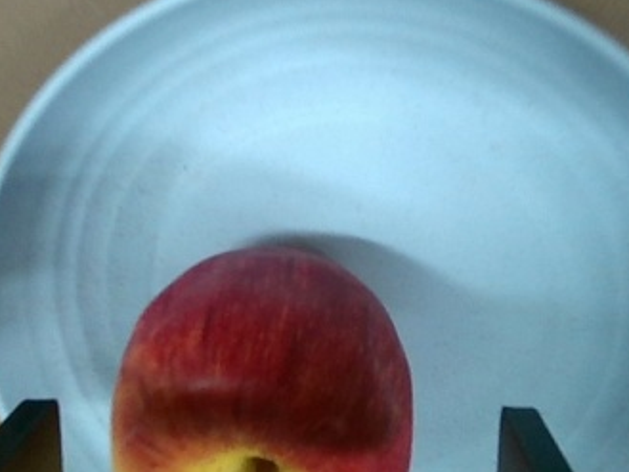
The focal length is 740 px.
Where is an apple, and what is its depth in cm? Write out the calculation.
Location: (264, 413)
Endpoints: (113, 411), (412, 411)
Size in pixels = 412 − 113 = 299 px
Actual size ≈ 6.4 cm
Depth = focal length × actual size / size in pixels = 740 × 6.4 / 299 = 15.8 cm
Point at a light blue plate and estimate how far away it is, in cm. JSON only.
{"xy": [417, 121], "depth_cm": 18.4}
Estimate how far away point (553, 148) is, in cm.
17.9
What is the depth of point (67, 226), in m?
0.20
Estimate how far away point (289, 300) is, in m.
0.16
